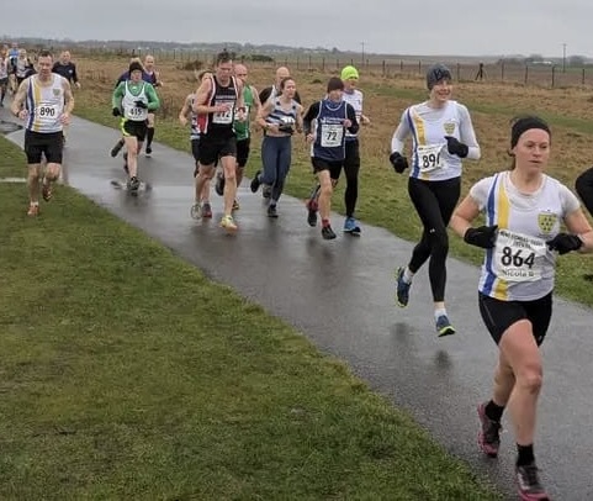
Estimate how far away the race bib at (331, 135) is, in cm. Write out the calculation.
Opposite edges: (331, 124), (331, 147)
Actual size parallel to the image plane ≈ 26.9 cm
Size in the image = 147 − 124 = 23 px
Focal length ≈ 950 px
Distance = focal length × actual size ÷ size in the image = 950 × 26.9 ÷ 23 = 1111.1 cm
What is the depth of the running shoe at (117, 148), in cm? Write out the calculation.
Opposite edges: (123, 139), (111, 156)
Actual size parallel to the image plane ≈ 38.3 cm
Size in the image = √((123 − 111)² + (156 − 139)²) = 21 px
Distance = focal length × actual size ÷ size in the image = 950 × 38.3 ÷ 21 = 1732.6 cm
